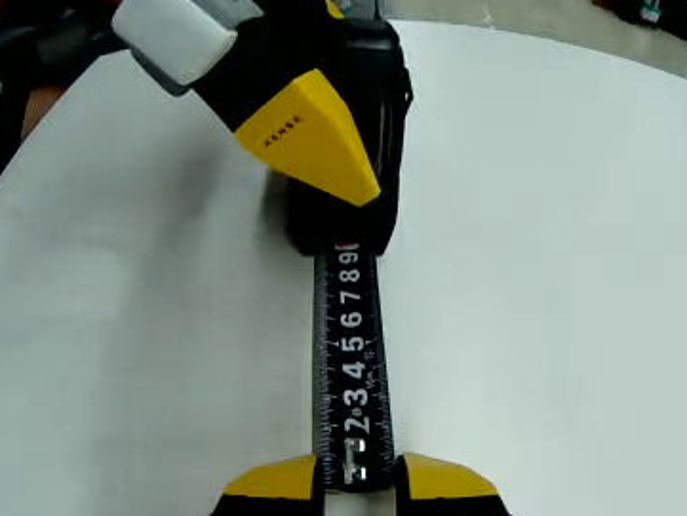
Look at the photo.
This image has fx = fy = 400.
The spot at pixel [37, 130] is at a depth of 0.270m.
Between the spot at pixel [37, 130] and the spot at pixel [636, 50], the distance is 3.665m.
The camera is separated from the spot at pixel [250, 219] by 0.193m.
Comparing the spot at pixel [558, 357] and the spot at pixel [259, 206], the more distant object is the spot at pixel [259, 206].
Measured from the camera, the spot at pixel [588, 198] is 0.200m away.
